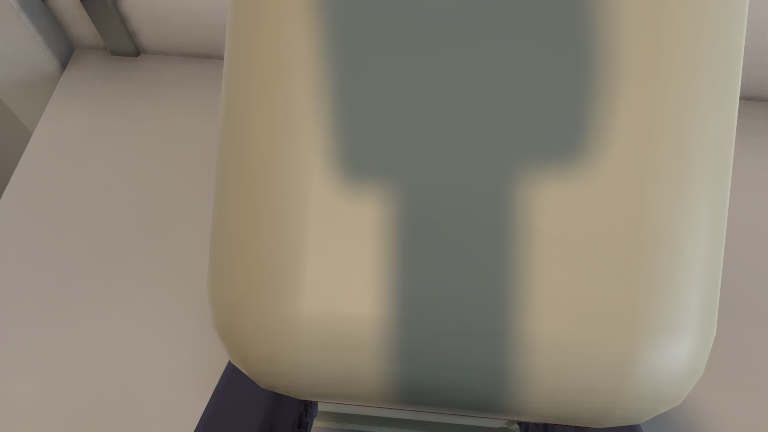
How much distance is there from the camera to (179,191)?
0.708 feet

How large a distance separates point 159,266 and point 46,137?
0.083 metres

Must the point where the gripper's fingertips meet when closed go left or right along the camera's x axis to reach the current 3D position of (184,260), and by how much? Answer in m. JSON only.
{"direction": "left", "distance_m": 0.086}

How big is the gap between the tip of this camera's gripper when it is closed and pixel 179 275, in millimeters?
94

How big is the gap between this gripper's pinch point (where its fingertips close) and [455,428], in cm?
6.6

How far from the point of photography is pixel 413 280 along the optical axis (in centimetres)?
5.0

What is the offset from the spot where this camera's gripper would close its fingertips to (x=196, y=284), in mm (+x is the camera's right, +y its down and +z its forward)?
(-80, 23, 29)

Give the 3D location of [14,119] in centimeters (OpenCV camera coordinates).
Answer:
(-27.0, -7.1, 39.6)

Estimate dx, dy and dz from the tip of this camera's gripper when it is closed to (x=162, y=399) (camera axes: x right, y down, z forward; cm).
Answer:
(-8.5, 5.8, 1.0)

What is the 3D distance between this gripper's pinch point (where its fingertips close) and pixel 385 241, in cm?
11.8

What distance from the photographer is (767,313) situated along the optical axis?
19.5cm

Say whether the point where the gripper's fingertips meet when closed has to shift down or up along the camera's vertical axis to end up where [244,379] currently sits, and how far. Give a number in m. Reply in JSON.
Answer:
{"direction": "down", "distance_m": 0.024}

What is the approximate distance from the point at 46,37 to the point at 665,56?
0.850ft

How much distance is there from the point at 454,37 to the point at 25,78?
27.2cm

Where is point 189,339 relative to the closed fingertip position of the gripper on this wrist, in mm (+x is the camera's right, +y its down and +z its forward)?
(-79, 41, 20)

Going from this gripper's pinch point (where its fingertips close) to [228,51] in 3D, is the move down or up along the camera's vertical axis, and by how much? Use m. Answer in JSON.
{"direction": "up", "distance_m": 0.019}

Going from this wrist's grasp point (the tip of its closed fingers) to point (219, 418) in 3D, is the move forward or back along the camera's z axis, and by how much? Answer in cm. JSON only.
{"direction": "back", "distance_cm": 8.7}

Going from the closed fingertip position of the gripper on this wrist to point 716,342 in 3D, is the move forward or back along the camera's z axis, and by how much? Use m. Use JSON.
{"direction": "forward", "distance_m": 0.022}

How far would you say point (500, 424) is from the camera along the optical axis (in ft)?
0.536

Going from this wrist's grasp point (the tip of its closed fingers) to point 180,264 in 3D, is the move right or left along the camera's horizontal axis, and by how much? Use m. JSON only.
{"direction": "left", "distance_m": 0.087}
